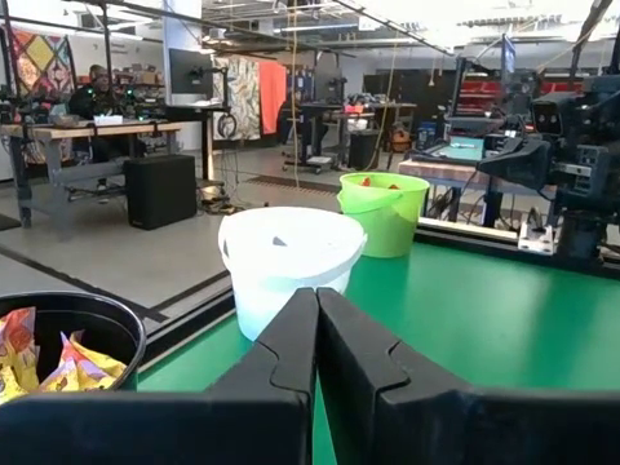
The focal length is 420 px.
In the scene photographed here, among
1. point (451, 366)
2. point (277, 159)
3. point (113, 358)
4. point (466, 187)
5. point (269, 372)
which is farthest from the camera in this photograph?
point (277, 159)

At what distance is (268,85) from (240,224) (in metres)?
5.148

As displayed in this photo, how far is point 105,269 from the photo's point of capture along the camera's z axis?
269.0 centimetres

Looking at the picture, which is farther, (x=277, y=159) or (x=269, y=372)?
(x=277, y=159)

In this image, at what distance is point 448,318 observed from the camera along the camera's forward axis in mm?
506

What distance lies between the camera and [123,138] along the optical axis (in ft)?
12.372

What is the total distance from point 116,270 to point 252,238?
2.505m

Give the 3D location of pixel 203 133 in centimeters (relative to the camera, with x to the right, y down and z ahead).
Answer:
(-121.4, -111.8, 467.4)

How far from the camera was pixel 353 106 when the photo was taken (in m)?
5.439

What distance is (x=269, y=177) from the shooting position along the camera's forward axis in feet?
17.821

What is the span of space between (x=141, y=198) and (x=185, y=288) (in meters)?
1.303

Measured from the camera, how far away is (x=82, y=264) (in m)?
2.765

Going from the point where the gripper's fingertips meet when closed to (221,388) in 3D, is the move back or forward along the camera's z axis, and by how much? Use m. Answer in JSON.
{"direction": "back", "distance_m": 0.052}

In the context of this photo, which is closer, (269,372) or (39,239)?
(269,372)

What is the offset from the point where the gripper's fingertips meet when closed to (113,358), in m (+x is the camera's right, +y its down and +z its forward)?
(-0.124, 0.058, 0.138)

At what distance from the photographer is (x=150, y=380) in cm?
36.9

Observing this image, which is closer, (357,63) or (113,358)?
(113,358)

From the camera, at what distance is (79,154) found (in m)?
3.598

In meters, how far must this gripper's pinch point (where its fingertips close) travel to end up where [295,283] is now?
0.283

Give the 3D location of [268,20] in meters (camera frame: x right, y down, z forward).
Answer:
(-0.564, -2.811, 5.507)

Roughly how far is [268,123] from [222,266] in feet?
9.964

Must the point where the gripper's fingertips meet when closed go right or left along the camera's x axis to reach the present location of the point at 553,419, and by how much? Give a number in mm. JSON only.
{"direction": "right", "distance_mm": 19}

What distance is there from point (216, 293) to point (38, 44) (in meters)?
4.636

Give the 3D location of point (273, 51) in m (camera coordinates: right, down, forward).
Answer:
(-0.508, -2.458, 5.651)

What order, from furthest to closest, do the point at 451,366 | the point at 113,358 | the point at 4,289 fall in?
the point at 4,289 → the point at 451,366 → the point at 113,358

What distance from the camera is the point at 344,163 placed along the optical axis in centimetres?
579.2

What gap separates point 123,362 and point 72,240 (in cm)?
340.2
